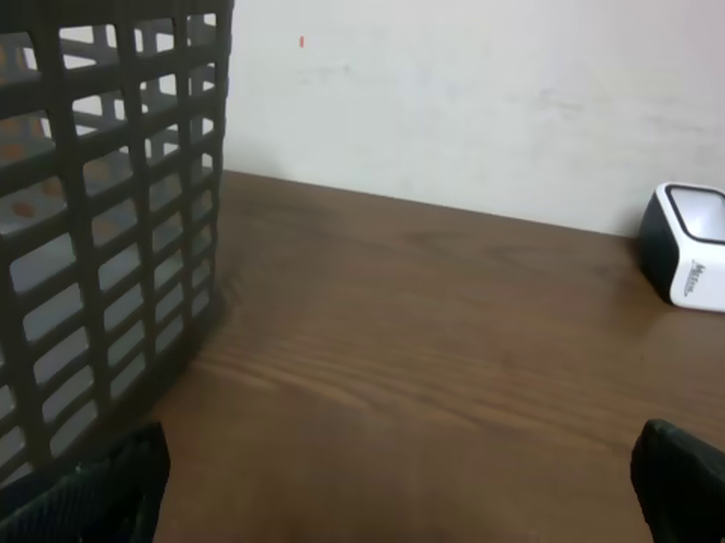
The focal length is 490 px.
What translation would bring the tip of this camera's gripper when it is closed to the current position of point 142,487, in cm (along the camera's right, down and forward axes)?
(-4.7, 0.7, 0.0)

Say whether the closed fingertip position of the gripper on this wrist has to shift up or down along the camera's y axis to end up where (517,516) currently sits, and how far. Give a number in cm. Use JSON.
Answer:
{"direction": "down", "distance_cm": 10.0}

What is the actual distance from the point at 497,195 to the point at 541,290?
175mm

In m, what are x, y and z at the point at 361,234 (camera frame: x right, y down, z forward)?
(0.000, -0.039, 0.527)

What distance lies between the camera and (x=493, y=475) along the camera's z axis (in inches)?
11.13

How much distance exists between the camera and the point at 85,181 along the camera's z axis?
0.639 feet

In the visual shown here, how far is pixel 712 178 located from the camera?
0.530m

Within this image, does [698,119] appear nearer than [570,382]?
No

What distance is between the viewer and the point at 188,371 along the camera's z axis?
0.337 metres

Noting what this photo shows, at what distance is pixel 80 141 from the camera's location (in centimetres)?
18.0

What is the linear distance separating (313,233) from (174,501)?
31.1cm

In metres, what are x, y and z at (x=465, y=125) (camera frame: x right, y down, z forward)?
(0.121, -0.169, 0.563)

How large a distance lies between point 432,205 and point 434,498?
0.400 m

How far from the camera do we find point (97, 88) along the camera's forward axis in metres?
0.180

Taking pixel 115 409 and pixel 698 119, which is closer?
pixel 115 409

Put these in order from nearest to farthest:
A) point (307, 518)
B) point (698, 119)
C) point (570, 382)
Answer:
point (307, 518), point (570, 382), point (698, 119)

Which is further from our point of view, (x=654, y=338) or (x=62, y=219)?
(x=654, y=338)

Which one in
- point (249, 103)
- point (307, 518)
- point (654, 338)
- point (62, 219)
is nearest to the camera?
point (62, 219)

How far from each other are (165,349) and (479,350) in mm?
224

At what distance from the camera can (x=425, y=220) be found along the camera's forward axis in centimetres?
57.0

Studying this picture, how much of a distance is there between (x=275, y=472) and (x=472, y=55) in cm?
46.0

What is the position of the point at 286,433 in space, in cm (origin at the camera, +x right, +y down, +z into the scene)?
(-4.5, 9.8, 29.9)

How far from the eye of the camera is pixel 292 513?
0.841ft

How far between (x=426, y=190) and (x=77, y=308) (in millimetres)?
464

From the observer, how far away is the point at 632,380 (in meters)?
0.360

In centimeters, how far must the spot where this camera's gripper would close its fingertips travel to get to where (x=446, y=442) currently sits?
22.3

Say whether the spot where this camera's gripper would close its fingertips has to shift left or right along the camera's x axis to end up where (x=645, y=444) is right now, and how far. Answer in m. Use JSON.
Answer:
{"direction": "right", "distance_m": 0.046}
